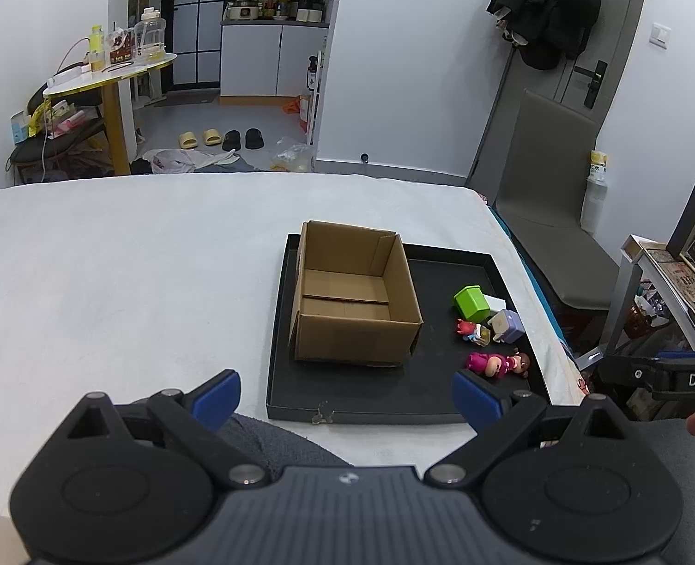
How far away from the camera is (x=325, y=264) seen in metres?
0.571

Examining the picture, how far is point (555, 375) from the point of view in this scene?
1.606 feet

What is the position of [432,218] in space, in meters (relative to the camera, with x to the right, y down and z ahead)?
(0.195, -0.148, 0.775)

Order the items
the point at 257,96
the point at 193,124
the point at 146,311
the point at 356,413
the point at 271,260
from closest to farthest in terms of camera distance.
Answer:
the point at 356,413
the point at 146,311
the point at 271,260
the point at 193,124
the point at 257,96

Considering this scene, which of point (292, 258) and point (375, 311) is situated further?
point (292, 258)

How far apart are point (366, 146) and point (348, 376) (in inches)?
60.38

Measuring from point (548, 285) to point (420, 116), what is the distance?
1.253 meters

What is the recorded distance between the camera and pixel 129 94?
1.421 meters

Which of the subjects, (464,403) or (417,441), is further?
(417,441)

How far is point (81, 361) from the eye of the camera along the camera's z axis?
0.390 m

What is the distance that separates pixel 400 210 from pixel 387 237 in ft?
0.848

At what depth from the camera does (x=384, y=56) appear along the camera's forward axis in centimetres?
137.2

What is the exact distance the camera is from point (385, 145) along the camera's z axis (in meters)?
1.734

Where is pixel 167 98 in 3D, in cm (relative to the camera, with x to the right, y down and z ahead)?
(-164.0, -169.3, 251.7)

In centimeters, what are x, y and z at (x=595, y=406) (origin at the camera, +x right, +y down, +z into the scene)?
(7.1, 3.5, 7.5)

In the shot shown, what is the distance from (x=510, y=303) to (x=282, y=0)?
2909 millimetres

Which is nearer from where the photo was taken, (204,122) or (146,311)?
(146,311)

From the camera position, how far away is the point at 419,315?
41.9 cm

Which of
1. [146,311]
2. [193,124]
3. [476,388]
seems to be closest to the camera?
[476,388]

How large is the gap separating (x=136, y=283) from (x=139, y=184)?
1.196 ft

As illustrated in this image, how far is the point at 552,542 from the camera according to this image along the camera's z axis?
0.035 meters

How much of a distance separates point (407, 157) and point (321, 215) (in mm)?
1260

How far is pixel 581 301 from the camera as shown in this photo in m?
0.693
